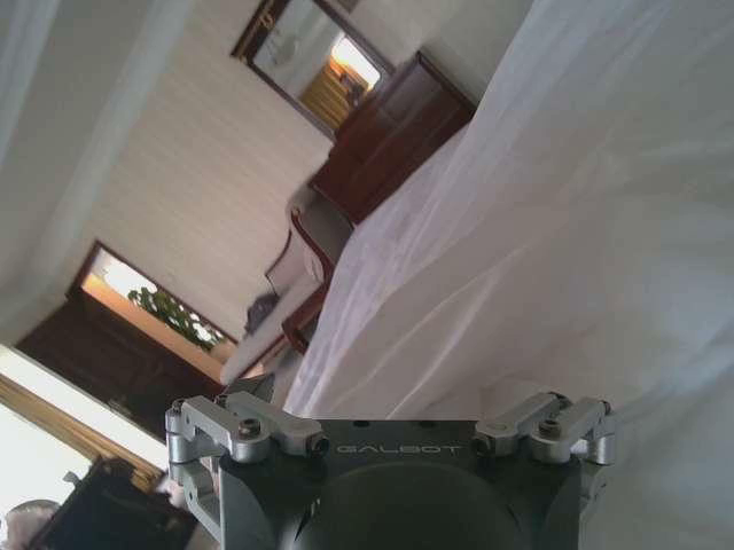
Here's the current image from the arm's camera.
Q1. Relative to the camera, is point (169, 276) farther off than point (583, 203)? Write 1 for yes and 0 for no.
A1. 1

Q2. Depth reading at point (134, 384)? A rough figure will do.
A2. 15 feet

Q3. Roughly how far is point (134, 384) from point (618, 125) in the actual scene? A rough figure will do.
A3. 17 feet

